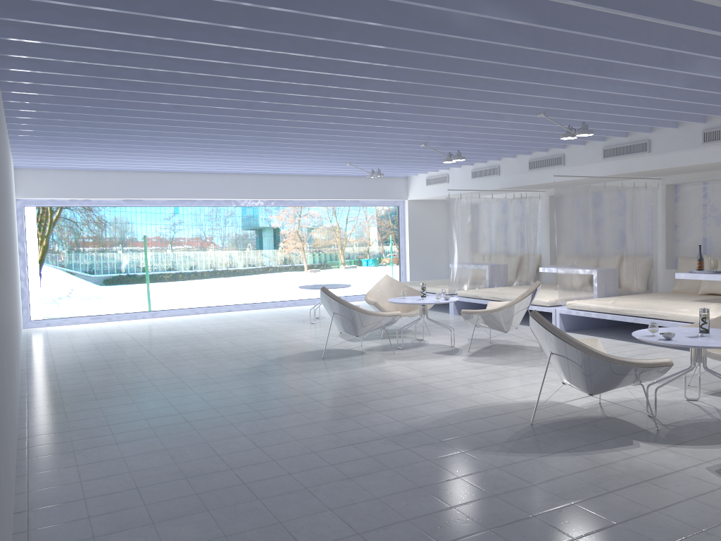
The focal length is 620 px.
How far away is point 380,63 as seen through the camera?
429cm

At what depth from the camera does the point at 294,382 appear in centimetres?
555

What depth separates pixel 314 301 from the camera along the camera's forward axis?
12.0 m

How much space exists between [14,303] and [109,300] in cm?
664

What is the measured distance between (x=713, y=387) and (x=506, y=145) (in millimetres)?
4434

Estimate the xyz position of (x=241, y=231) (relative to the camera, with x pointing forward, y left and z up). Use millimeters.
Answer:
(12913, 2468, 808)

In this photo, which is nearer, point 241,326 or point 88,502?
point 88,502

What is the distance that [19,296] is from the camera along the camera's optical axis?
318 inches

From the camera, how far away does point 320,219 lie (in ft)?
45.1

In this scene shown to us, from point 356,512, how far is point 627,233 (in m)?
6.88

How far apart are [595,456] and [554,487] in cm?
55

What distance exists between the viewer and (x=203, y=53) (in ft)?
13.4

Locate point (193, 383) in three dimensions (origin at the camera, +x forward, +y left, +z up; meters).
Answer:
(5.61, 1.50, -1.01)

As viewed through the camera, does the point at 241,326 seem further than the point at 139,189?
No

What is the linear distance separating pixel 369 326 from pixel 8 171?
3751 millimetres

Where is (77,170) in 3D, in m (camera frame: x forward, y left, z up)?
(9.81, 4.45, 1.58)

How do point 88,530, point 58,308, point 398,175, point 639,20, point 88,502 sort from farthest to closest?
1. point 398,175
2. point 58,308
3. point 639,20
4. point 88,502
5. point 88,530

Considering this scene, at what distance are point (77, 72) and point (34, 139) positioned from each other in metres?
3.16

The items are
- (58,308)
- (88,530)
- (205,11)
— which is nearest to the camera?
(88,530)

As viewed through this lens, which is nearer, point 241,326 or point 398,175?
point 241,326

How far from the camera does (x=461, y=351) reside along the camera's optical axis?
22.3 feet

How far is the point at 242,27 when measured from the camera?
3.48 metres

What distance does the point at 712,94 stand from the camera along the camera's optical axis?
6023 mm
